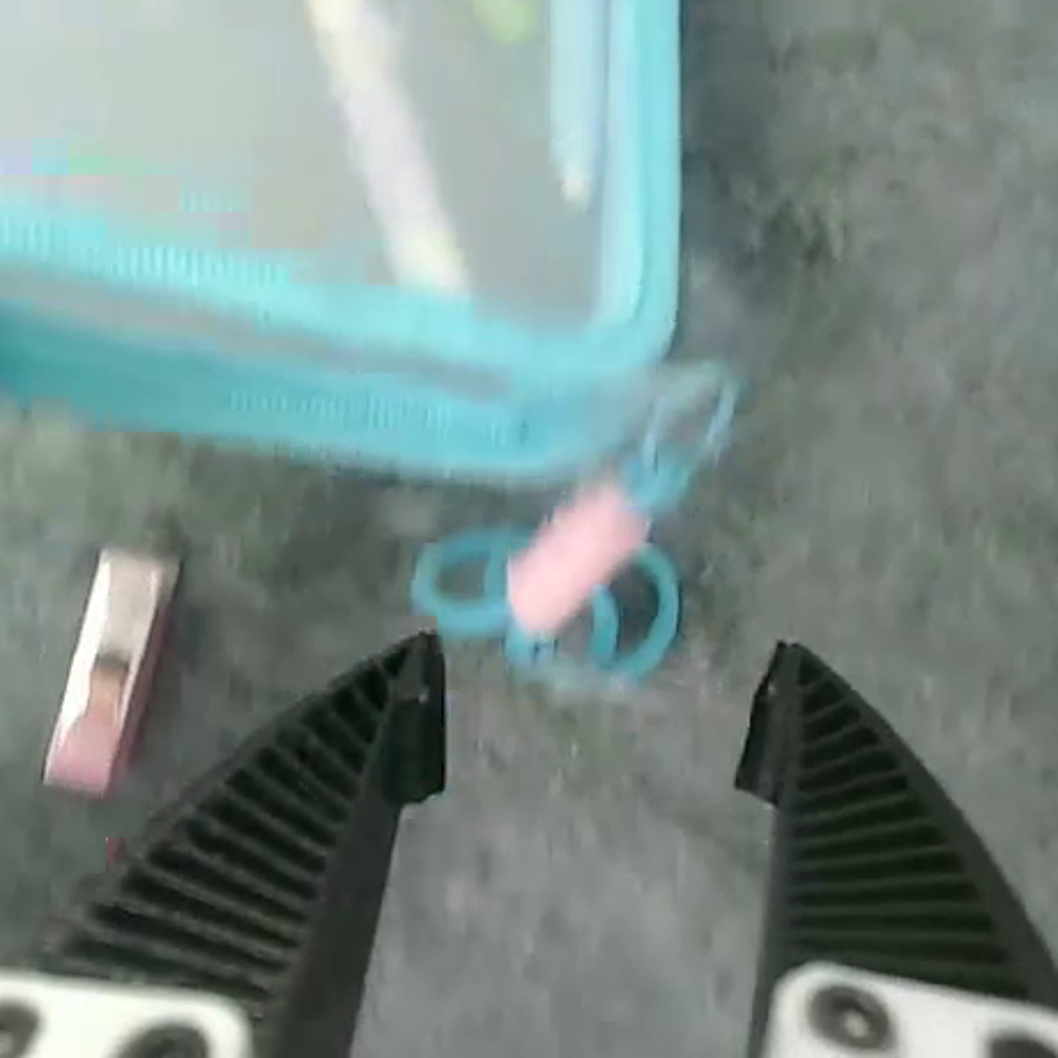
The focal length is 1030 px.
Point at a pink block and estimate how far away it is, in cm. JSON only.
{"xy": [104, 675], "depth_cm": 25.0}
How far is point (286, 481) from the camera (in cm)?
26.1
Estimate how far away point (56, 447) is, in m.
0.262
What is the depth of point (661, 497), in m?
0.258
